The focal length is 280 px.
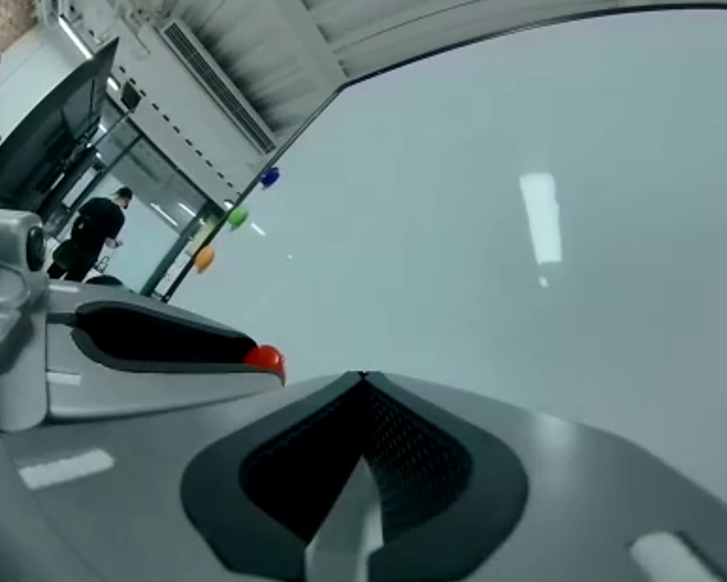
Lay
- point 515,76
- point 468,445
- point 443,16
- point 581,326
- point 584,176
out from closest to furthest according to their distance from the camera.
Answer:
point 468,445
point 581,326
point 584,176
point 515,76
point 443,16

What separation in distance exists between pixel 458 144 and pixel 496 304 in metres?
0.127

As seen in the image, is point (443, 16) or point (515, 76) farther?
point (443, 16)

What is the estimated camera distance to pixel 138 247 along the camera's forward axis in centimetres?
348.2

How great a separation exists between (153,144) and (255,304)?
185.80 inches

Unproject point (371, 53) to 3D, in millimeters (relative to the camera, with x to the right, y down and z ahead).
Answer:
(46, -1377, 1315)

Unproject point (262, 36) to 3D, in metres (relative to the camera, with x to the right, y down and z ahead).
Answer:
(-0.728, -1.735, 1.444)

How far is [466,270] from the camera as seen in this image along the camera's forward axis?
129 millimetres

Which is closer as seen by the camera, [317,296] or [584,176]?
[584,176]

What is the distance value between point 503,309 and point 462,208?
66 mm

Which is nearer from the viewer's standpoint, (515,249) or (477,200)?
(515,249)

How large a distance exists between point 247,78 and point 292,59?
0.597 m

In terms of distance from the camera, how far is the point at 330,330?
155mm

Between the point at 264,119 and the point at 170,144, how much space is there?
2167 millimetres

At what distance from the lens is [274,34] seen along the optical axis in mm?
1402

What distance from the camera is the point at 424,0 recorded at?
0.921 m

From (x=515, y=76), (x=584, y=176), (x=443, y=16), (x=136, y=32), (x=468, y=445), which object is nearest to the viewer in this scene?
(x=468, y=445)

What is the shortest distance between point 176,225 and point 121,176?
1.087m

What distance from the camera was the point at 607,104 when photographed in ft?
0.395

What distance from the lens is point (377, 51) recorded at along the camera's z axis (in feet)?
4.221

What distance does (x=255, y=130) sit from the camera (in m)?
2.072

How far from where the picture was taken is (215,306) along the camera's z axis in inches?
9.22

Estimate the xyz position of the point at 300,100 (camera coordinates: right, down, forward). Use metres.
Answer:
(-0.514, -1.486, 1.912)
